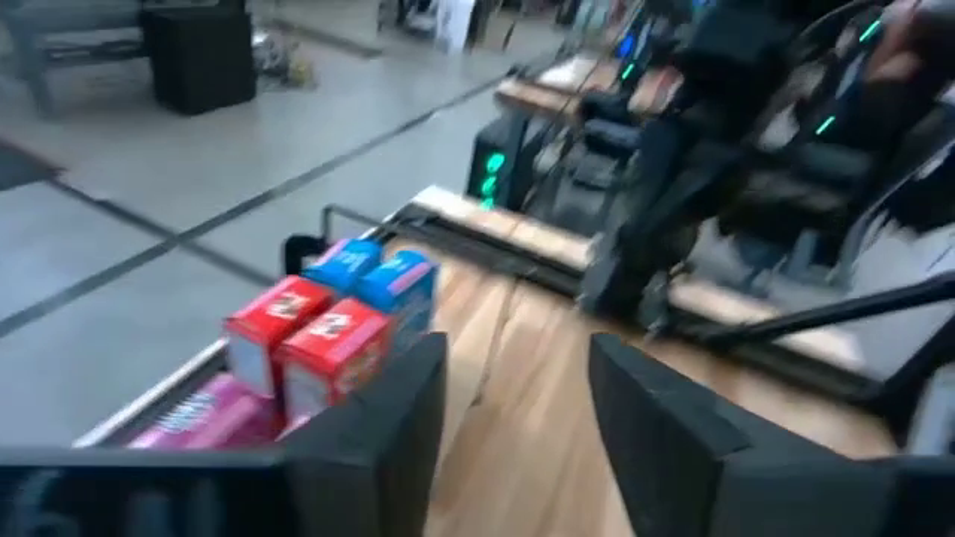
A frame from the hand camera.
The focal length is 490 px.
**Question:** Which side of the photo is the red box at pixel column 333, row 355 not on, right or left?
**Answer:** right

**Question:** To slip past the red box at pixel column 333, row 355 without contact, should the gripper travel along the left or right part of the frame?
**Answer:** right

